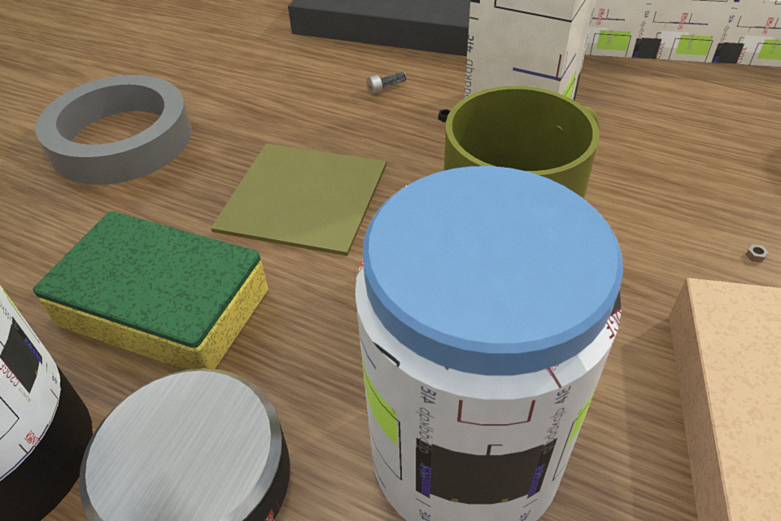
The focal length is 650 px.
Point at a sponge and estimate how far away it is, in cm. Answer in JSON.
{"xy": [154, 291], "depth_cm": 33.8}
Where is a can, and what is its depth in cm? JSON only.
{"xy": [187, 453], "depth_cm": 27.2}
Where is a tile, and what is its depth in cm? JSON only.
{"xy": [302, 199], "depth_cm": 42.9}
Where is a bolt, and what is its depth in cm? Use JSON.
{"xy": [383, 82], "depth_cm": 51.2}
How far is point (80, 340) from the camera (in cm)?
35.8
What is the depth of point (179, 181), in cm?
45.0
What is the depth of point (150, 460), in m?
0.27
